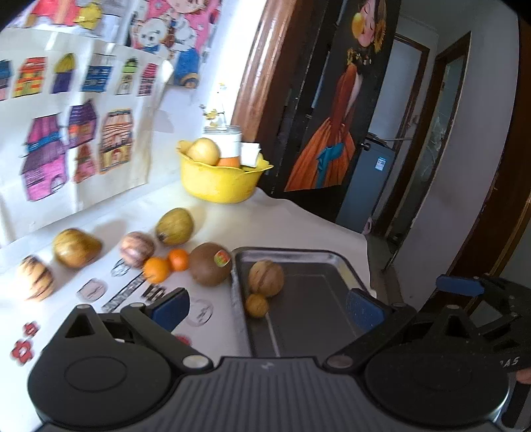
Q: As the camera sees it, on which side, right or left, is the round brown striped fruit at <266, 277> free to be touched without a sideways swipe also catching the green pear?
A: right
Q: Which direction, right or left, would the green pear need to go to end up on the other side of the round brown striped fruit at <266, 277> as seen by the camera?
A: right
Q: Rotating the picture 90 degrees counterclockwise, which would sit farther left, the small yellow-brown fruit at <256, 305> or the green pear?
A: the green pear
